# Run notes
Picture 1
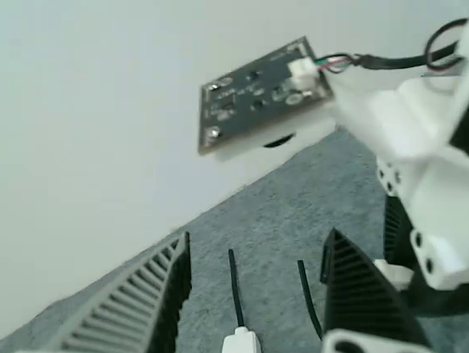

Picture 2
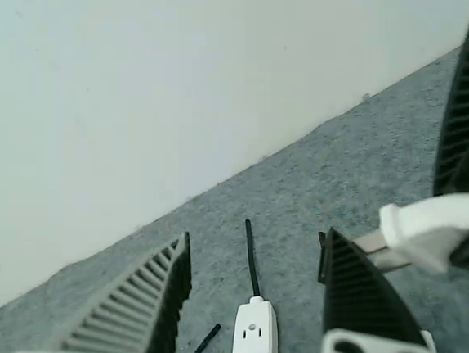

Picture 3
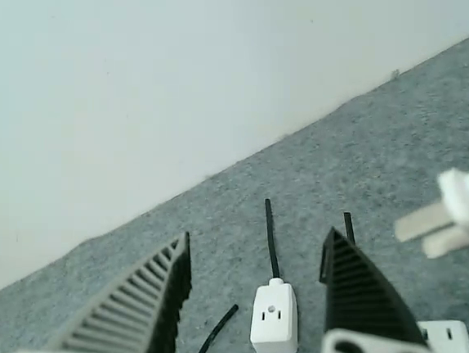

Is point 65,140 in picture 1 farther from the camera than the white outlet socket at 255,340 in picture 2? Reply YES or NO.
YES

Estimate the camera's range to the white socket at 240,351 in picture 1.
Roughly 29 cm

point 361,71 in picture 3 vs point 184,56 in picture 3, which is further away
Point 361,71 in picture 3

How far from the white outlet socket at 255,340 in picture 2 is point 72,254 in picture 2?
Roughly 32 cm

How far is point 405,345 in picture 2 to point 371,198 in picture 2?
Roughly 32 cm

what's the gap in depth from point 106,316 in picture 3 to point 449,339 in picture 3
Roughly 12 cm

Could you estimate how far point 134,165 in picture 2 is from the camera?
Roughly 48 cm

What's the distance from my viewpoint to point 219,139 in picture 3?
Roughly 50 cm

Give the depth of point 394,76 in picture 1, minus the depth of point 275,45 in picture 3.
15 cm

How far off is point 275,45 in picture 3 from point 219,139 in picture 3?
Roughly 14 cm

